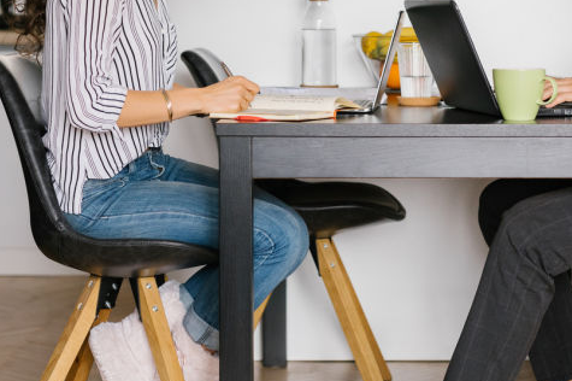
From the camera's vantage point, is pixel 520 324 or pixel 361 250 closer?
pixel 520 324

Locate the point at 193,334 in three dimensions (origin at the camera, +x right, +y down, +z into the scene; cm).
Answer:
(-19, 30, 251)

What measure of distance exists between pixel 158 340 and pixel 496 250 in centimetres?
71

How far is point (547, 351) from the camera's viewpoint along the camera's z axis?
2.78 metres

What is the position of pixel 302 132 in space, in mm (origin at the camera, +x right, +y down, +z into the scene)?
(31, -107, 2166)

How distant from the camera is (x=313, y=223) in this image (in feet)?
9.27

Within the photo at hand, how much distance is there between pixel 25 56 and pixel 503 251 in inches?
46.9

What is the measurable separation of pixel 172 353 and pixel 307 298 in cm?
96

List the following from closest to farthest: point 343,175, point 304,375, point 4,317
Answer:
point 343,175
point 304,375
point 4,317

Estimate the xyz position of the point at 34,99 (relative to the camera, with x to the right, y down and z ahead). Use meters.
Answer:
(-0.53, -0.19, 2.53)

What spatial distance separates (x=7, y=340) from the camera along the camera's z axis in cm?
375

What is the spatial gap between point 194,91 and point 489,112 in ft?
1.92

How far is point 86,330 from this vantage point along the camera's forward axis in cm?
252

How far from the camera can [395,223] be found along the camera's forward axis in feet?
11.0

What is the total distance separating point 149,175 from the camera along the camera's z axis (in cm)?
255

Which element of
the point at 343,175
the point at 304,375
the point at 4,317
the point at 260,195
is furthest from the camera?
the point at 4,317

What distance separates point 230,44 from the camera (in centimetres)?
333

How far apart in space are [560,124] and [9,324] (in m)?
2.38

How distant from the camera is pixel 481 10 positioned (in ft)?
10.7

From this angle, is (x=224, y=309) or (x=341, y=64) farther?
(x=341, y=64)

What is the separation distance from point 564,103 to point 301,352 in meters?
1.31

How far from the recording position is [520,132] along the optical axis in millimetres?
2117

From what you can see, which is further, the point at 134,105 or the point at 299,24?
the point at 299,24
